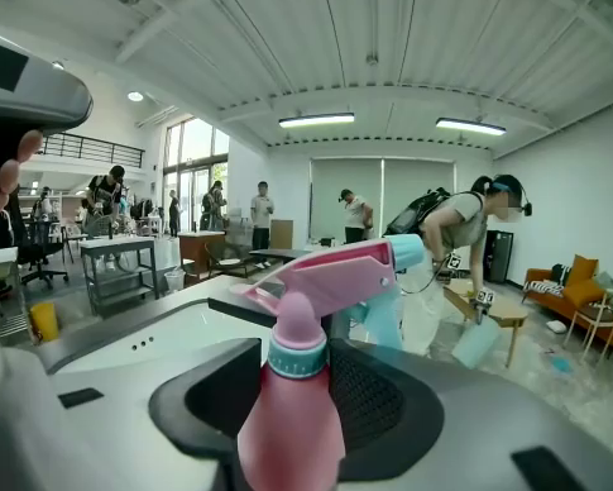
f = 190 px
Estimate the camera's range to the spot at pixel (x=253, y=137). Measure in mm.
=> 3830 millimetres
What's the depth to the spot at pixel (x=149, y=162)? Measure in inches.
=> 217.9 inches
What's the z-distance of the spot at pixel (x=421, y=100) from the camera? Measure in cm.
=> 201.1 centimetres
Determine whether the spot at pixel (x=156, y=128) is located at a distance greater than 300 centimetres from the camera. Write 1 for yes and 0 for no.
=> 1
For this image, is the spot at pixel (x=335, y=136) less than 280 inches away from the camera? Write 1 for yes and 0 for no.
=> 1
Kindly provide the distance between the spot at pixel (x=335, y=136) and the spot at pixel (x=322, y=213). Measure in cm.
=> 182.0 centimetres
